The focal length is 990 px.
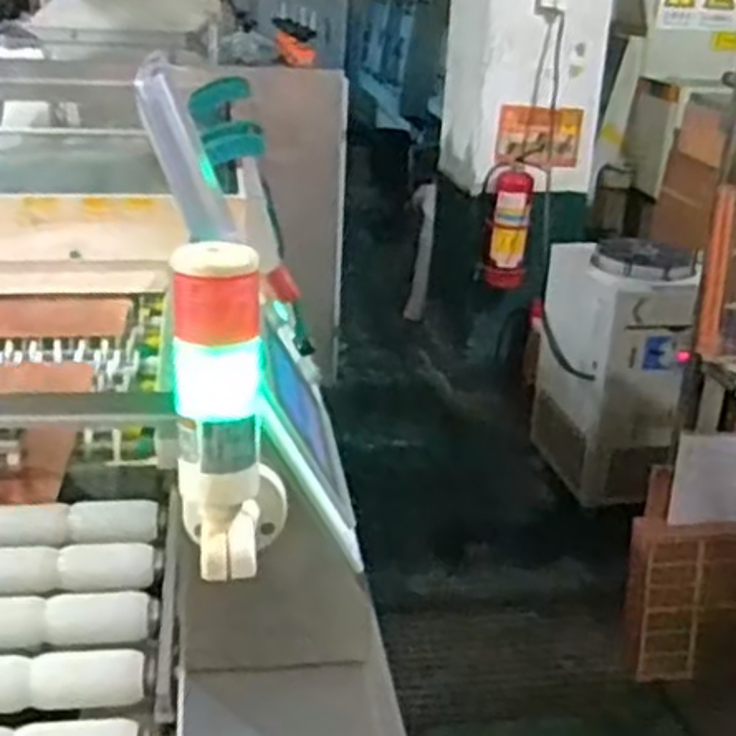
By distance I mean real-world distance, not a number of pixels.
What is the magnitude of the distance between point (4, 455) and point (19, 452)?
0.02 metres

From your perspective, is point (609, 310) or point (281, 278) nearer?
point (281, 278)

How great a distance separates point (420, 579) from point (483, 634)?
0.20 meters

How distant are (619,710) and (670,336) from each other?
1.04 m

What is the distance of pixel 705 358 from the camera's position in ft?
6.39

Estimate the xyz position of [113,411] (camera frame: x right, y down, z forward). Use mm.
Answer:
(-286, 48, 1107)

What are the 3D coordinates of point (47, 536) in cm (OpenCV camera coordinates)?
(-32.7, 17.2, 100.8)

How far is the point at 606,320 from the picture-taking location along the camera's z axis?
2716 mm

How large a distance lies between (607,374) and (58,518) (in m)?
1.99

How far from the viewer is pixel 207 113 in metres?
2.54

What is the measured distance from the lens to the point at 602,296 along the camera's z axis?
2755mm

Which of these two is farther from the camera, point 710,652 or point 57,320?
point 710,652

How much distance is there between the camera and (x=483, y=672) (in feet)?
7.73

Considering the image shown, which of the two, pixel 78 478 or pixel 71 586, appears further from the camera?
pixel 78 478

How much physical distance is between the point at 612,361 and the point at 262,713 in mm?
2218

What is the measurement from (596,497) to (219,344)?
2489 millimetres

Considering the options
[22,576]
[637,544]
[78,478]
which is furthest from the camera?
[637,544]

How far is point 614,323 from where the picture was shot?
269.3 cm

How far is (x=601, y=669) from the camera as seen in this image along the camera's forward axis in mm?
2282

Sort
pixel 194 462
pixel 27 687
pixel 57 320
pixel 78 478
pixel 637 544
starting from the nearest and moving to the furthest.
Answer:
pixel 194 462 < pixel 27 687 < pixel 78 478 < pixel 57 320 < pixel 637 544

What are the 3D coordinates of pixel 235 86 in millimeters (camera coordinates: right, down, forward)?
(-343, -729, 2534)

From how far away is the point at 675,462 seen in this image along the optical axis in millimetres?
2139

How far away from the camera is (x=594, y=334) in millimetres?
2805
